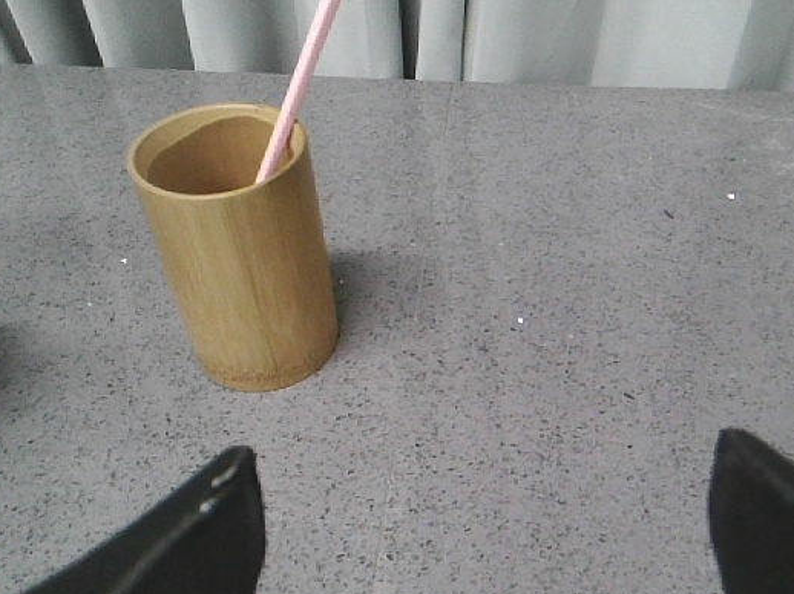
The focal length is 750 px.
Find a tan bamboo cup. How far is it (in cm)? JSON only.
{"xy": [242, 245], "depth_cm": 33.5}
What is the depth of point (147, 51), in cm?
69.4
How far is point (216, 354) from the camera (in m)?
0.387
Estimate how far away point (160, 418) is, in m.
0.391
